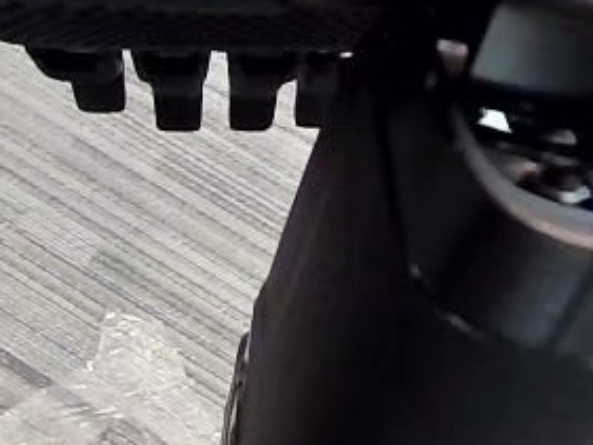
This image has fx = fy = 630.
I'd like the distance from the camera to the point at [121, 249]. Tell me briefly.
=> Around 612 mm.
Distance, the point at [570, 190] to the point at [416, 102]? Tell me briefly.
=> I get 16 mm.
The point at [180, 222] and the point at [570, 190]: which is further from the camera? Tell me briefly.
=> Looks like the point at [180, 222].
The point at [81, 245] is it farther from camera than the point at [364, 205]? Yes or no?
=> yes
